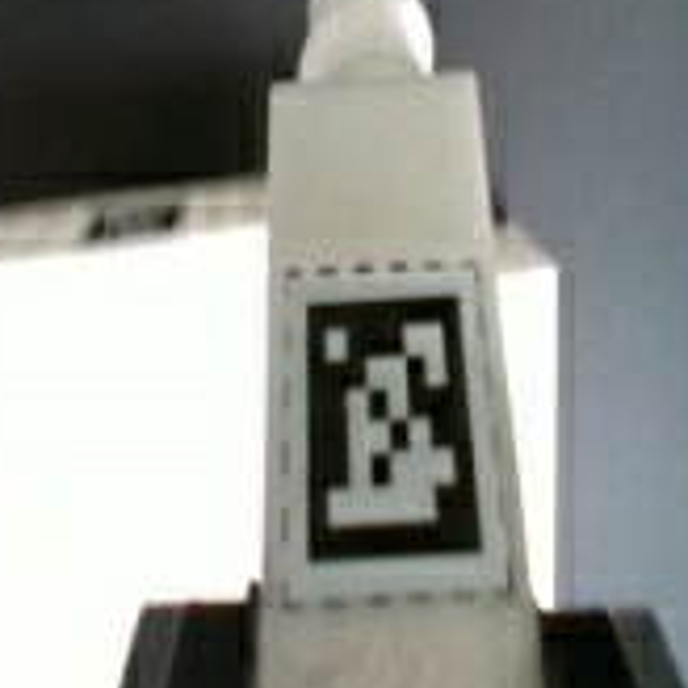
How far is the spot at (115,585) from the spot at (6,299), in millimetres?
54 mm
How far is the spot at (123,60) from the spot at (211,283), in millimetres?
39 mm
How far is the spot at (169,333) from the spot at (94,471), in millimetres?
30 mm
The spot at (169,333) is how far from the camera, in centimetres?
17.8 cm
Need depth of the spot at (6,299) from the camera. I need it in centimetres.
16.8 cm
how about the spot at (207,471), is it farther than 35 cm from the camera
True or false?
false
